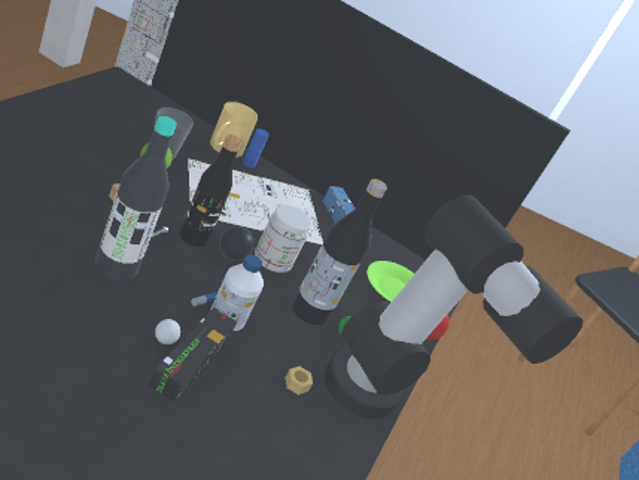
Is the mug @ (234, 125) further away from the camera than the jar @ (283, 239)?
yes
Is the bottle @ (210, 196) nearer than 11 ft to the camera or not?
yes
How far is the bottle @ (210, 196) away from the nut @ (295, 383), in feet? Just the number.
1.2
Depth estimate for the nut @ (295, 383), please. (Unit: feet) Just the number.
4.1
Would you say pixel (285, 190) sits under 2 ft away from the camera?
no
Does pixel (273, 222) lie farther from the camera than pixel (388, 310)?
yes
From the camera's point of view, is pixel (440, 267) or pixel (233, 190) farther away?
pixel (233, 190)
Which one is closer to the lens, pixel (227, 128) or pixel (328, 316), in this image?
pixel (328, 316)
